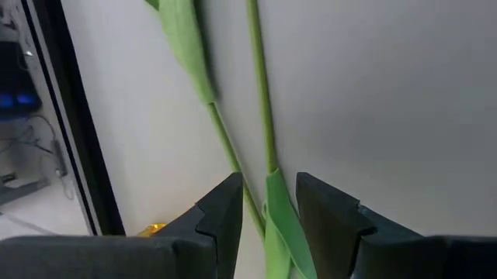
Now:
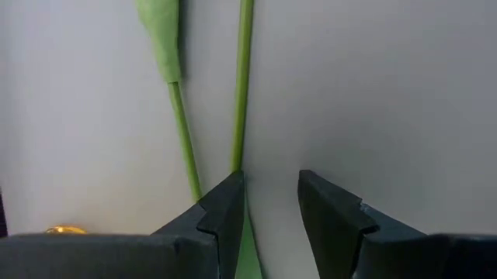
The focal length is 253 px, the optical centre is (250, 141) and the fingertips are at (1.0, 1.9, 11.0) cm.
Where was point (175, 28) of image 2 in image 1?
[203, 63]
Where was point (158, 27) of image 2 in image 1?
[190, 66]
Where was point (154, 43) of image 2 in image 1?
[190, 77]
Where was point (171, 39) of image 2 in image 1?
[202, 72]
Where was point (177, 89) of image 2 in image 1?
[214, 108]
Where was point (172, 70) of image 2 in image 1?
[207, 95]
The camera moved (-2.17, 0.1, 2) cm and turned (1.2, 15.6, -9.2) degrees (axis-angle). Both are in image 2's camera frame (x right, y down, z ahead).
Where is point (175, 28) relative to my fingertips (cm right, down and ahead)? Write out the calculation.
Same point in image 1: (203, 63)
Lens distortion: small
With the camera's turn undone = (203, 63) rotated by (-1.2, -15.6, 9.2) degrees = (141, 49)
Disparity in x = 141 - 175 = -34 px
Pixels from centre = 141 - 250 = -109 px
Depth = (focal length × move right - pixels from centre × move ahead) / disparity = (253 × (-2.17) - (-109) × 2) / (-34) = (-549.01 - (-218)) / (-34) = -331.01 / (-34) = 9.7 cm
Right of the camera = (x - centre x) × depth / focal length = (175 - 250) × 9.7 / 253 = -2.9 cm
Down from the camera = (y - centre y) × depth / focal length = (28 - 141) × 9.7 / 253 = -4.3 cm
From the fingertips = (right, down, depth) - fingertips = (-2.9, -4.3, 9.7) - (1.0, 1.9, 11.0) = (-3.9, -6.2, -1.3) cm
Between the fingers? no
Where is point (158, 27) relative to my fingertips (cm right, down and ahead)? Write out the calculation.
Same point in image 1: (190, 66)
Lens distortion: small
With the camera's turn undone = (190, 66) rotated by (-1.2, -15.6, 9.2) degrees = (126, 49)
Disparity in x = 126 - 158 = -32 px
Pixels from centre = 126 - 250 = -124 px
Depth = (focal length × move right - pixels from centre × move ahead) / disparity = (253 × (-2.17) - (-124) × 2) / (-32) = (-549.01 - (-248)) / (-32) = -301.01 / (-32) = 9.4 cm
Right of the camera = (x - centre x) × depth / focal length = (158 - 250) × 9.4 / 253 = -3.4 cm
Down from the camera = (y - centre y) × depth / focal length = (27 - 141) × 9.4 / 253 = -4.2 cm
From the fingertips = (right, down, depth) - fingertips = (-3.4, -4.2, 9.4) - (1.0, 1.9, 11.0) = (-4.4, -6.1, -1.6) cm
Between the fingers? no
